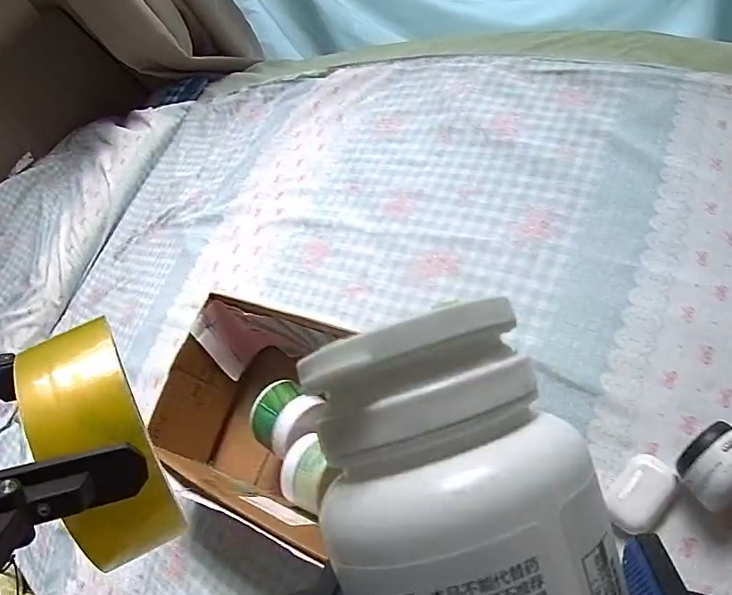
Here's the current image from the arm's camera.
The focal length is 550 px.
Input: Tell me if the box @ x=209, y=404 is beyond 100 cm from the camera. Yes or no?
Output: no
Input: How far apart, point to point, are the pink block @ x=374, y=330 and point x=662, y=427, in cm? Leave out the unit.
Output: not in frame
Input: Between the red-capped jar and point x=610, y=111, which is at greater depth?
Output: not in the image
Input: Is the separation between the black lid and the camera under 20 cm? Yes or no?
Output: no
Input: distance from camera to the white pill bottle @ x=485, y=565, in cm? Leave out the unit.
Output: 6.6
